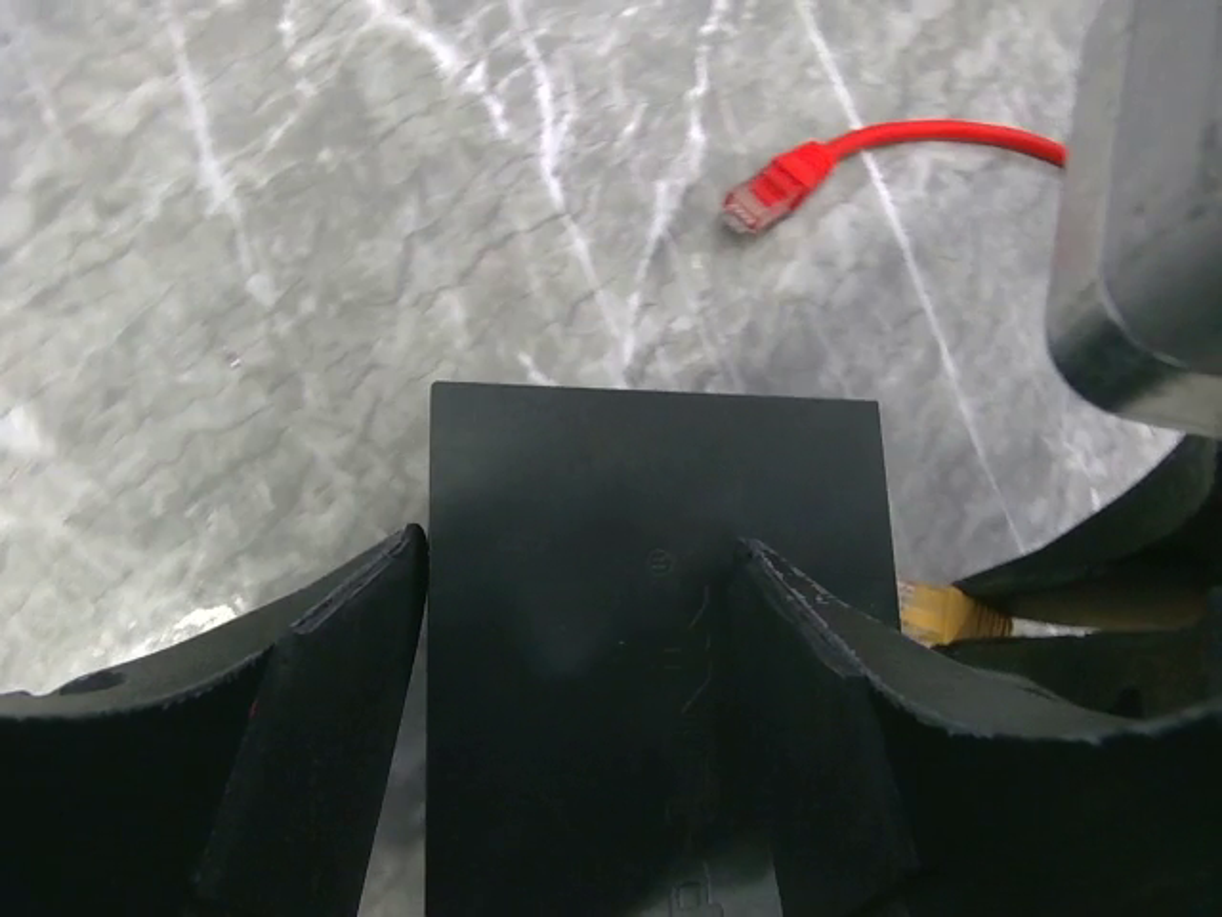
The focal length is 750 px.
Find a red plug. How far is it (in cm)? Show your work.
Location: (766, 199)
Opposite edges: (765, 168), (794, 208)
Size in the image = sqrt((794 - 765)^2 + (208 - 168)^2) = 49 px
Real size ≈ 1.4 cm
Distance = focal length * real size / size in the image = 750 * 1.4 / 49 = 21.4 cm
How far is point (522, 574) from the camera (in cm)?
14.3
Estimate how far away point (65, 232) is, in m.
0.154
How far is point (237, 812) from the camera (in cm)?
7.5
